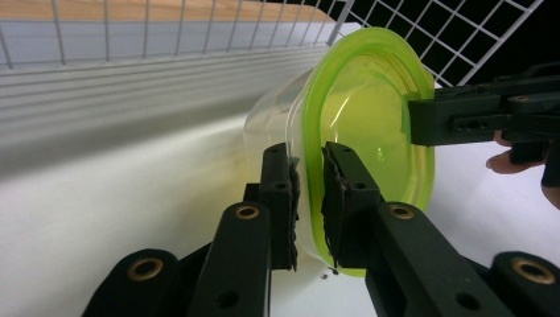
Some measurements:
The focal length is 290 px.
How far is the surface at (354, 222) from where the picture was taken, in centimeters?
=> It's 7.7 centimeters away.
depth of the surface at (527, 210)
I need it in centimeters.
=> Approximately 30.4 centimeters.
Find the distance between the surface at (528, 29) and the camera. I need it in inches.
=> Looks like 19.2 inches.
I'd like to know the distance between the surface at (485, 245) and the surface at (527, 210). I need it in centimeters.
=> It's about 11.1 centimeters.
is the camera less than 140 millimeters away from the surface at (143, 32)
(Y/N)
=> N
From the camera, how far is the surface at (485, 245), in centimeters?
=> The depth is 24.1 centimeters.
